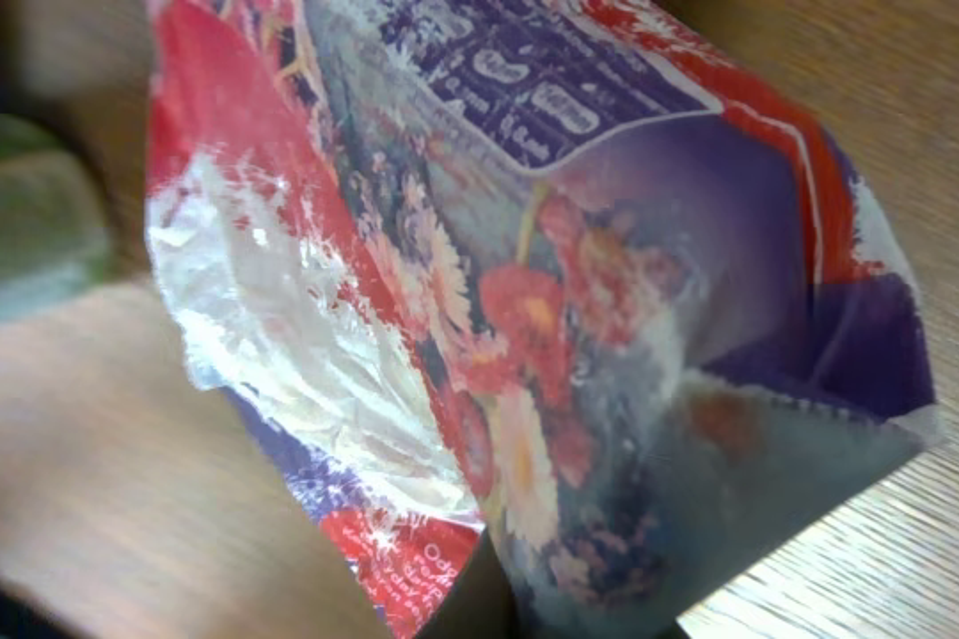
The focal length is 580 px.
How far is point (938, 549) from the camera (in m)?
0.15
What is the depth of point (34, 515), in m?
0.34
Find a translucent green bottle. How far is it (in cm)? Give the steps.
Pixel: (50, 240)
Edges: (50, 135), (50, 304)
Size in the image = 304 - 135 = 169 px
True size ~ 5.9 cm
Distance from the camera = focal length * true size / size in the image = 580 * 5.9 / 169 = 20.2 cm
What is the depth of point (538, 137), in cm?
6.2
